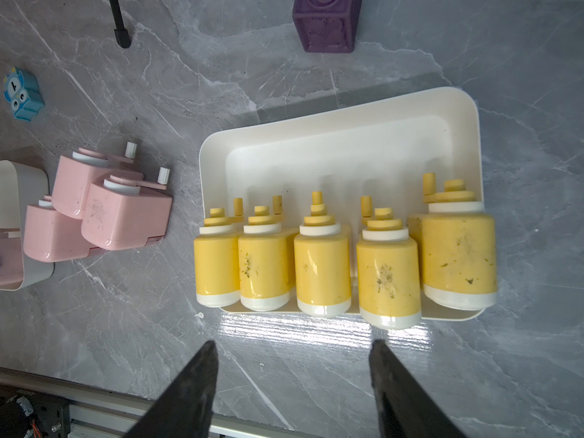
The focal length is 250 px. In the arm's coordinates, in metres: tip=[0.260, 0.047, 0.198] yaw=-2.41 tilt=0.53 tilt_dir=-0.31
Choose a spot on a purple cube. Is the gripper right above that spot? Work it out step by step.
Purple cube: pixel (325, 19)
Where the gripper would land: (332, 281)
Offset right in the picture ≈ -0.014 m
Offset up in the picture ≈ 0.218 m
Picture right, in the arm's axes = (cos(yaw), sin(yaw)) = (cos(-2.41), sin(-2.41)) = (-0.744, -0.668)
Picture up, in the arm's axes = (-sin(yaw), cos(yaw)) = (0.668, -0.744)
Move = offset right × picture right + offset up × picture up = -0.014 × (-0.744, -0.668) + 0.218 × (0.668, -0.744) = (0.156, -0.153) m
Target = tip + move = (0.260, 0.047) + (0.156, -0.153) = (0.416, -0.106) m
Length of the move = √(0.156² + (-0.153)²) = 0.219 m
Lined up (within 0.02 m)? 0.219 ≥ 0.02, so no
